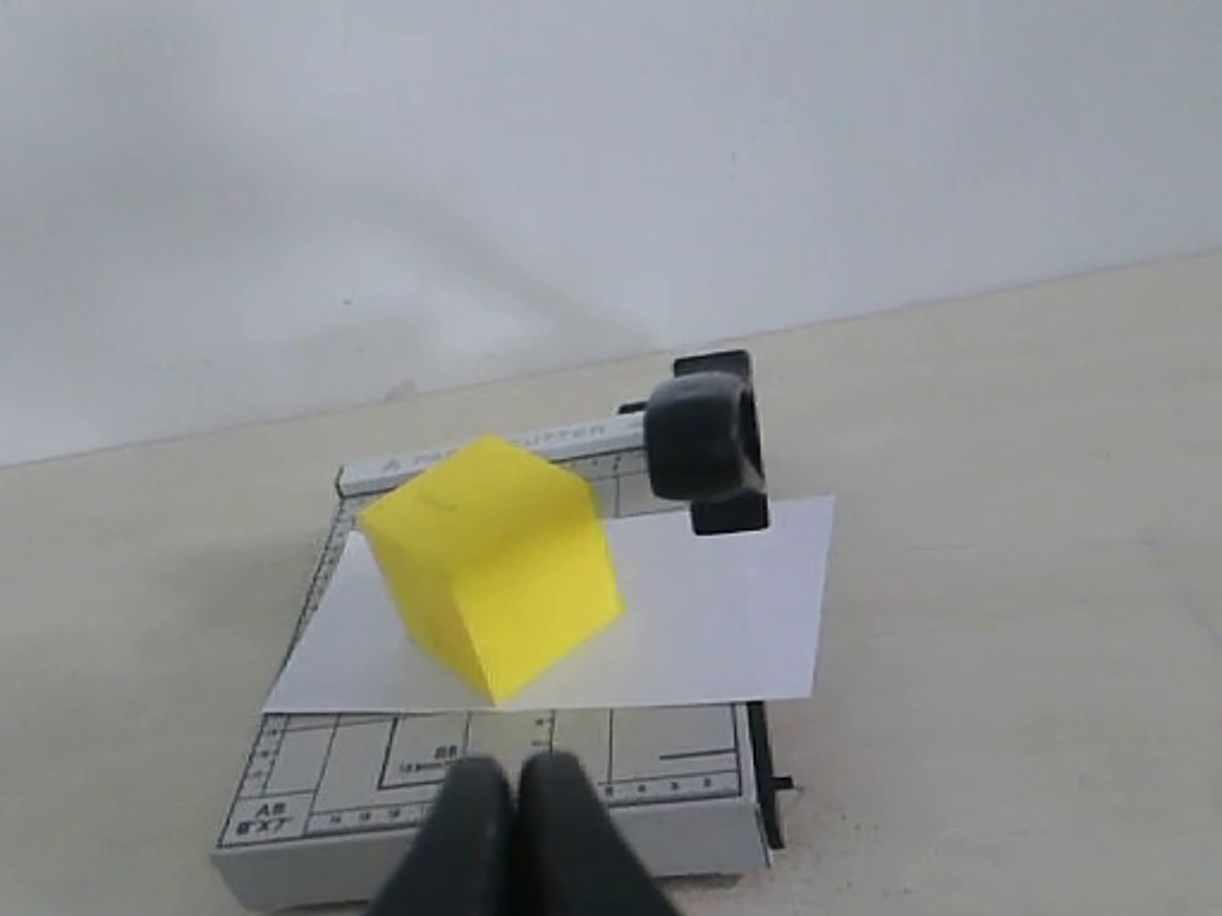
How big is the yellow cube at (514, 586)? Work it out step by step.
True span ≈ 8.2 cm
Endpoints: (442, 463), (557, 659)
Span in pixels = √((557 − 442)² + (659 − 463)²) = 227 px
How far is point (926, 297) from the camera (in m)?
0.641
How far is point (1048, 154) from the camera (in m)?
0.588
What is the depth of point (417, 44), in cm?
58.1
